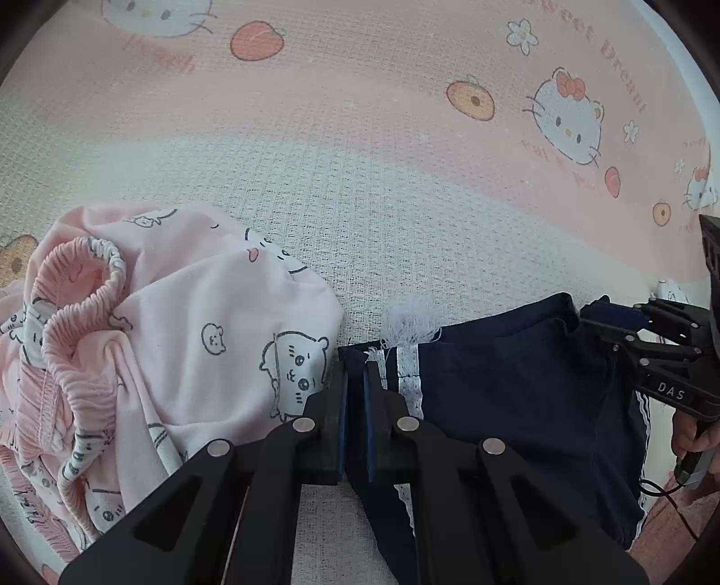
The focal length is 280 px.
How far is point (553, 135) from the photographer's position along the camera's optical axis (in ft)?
0.941

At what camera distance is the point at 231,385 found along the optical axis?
0.088m

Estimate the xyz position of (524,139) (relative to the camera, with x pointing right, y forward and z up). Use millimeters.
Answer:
(225, 276, 211)

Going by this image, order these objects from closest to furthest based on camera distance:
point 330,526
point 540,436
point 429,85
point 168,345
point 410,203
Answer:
1. point 168,345
2. point 330,526
3. point 540,436
4. point 410,203
5. point 429,85

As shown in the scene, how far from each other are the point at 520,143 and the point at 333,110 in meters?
0.239

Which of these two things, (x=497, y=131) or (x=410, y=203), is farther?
(x=497, y=131)

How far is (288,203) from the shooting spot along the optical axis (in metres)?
0.164

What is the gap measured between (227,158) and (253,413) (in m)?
0.175

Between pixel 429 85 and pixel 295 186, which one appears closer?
pixel 295 186

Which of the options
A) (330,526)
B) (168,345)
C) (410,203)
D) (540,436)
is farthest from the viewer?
(410,203)

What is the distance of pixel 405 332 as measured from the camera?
14.5 centimetres

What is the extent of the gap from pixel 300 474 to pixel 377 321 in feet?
0.306

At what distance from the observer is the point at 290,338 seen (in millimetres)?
114

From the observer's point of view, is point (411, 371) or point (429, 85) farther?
point (429, 85)

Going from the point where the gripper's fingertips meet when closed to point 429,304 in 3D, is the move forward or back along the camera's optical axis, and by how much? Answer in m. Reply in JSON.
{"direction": "forward", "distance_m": 0.027}

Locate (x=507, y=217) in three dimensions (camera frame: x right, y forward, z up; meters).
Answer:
(0.129, 0.207, 0.068)

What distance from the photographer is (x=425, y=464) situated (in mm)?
61

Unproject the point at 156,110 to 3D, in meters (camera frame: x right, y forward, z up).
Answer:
(-0.202, 0.176, 0.188)

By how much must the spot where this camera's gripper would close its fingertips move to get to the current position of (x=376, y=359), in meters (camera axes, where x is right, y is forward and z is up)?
(0.010, 0.002, 0.005)

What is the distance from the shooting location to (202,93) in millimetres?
193

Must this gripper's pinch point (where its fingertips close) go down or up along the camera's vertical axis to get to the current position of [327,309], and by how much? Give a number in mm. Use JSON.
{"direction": "up", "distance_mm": 29}

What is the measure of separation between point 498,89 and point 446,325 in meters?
0.337

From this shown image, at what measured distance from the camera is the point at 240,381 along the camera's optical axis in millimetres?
91

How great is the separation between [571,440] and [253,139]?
0.329 meters

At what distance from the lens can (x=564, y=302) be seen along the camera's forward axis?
0.170m

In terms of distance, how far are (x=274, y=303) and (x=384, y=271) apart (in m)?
0.069

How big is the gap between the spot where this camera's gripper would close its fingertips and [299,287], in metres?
0.048
